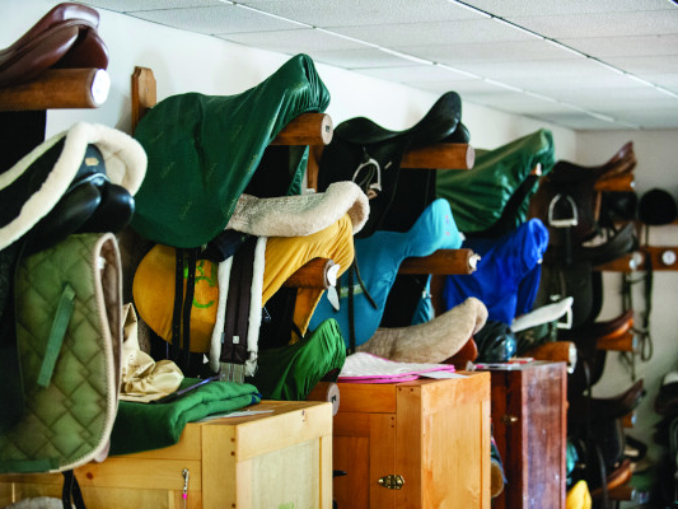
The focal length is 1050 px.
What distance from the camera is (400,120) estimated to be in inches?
196

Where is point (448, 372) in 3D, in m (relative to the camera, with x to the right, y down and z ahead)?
(0.37, 0.40, 3.61)

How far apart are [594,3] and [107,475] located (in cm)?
213

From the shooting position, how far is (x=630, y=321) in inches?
242

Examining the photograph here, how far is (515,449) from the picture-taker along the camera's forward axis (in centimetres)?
432

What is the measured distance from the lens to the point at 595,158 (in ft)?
23.7

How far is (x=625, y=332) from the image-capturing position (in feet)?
20.1

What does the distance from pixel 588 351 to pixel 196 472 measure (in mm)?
3980

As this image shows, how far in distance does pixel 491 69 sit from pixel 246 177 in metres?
2.07

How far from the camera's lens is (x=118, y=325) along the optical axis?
2.20m

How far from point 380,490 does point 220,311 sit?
29.2 inches

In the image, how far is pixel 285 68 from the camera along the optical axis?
2.97 meters

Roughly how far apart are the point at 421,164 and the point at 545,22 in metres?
0.68

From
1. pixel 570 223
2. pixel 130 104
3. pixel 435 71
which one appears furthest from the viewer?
pixel 570 223

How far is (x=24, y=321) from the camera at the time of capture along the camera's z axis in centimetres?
220

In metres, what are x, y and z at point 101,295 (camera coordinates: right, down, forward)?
(-0.49, 0.08, 2.16)

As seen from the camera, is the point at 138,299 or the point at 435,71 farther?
the point at 435,71

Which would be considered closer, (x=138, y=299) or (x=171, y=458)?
(x=171, y=458)

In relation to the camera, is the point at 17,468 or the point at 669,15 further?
the point at 669,15

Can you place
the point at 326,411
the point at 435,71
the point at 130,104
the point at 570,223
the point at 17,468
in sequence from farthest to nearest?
the point at 570,223, the point at 435,71, the point at 130,104, the point at 326,411, the point at 17,468

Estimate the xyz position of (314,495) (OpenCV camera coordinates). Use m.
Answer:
(-0.06, 0.63, 2.75)

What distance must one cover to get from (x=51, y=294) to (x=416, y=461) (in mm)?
1416

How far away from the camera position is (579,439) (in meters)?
5.95
